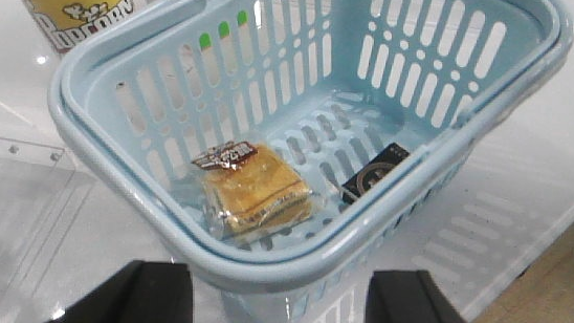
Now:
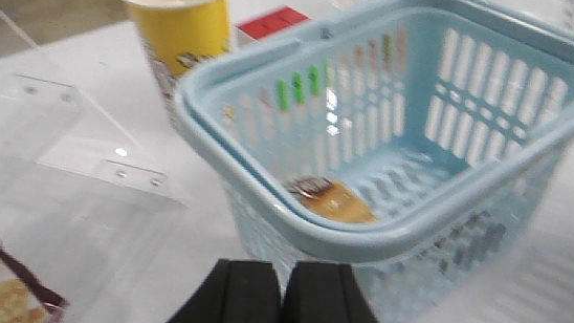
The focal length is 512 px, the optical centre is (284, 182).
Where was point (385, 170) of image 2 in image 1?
[315, 116]
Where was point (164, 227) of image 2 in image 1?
[74, 206]
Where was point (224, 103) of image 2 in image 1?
[115, 81]
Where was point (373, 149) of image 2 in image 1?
[300, 94]
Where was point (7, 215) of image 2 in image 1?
out of view
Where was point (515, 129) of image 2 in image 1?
[447, 68]
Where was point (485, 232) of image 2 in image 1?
hidden
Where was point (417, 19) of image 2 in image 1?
out of view
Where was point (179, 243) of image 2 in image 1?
[93, 225]
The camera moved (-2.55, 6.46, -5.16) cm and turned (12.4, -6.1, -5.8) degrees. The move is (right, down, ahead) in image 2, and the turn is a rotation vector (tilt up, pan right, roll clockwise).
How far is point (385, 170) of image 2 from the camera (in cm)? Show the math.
In image 1: (315, 116)
Lens distortion: small
With the camera's turn undone = (315, 116) rotated by (-12.4, 6.1, 5.8) degrees = (371, 233)
Disparity in y = 233 − 170 = 63 px
Pixels from centre = 233 − 182 = 51 px
Depth = (focal length × move down − pixels from centre × move ahead) ÷ disparity = (512 × 6.46 − 51 × (-5.16)) ÷ 63 = (3307.52 − (-263.16)) ÷ 63 = 3570.68 ÷ 63 = 56.7 cm
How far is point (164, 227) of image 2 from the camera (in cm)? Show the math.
In image 1: (74, 206)
Lens distortion: small
With the camera's turn undone = (74, 206) rotated by (-12.4, 6.1, 5.8) degrees = (123, 298)
Disparity in y = 298 − 227 = 71 px
Pixels from centre = 298 − 182 = 116 px
Depth = (focal length × move down − pixels from centre × move ahead) ÷ disparity = (512 × 6.46 − 116 × (-5.16)) ÷ 71 = (3307.52 − (-598.56)) ÷ 71 = 3906.08 ÷ 71 = 55.0 cm
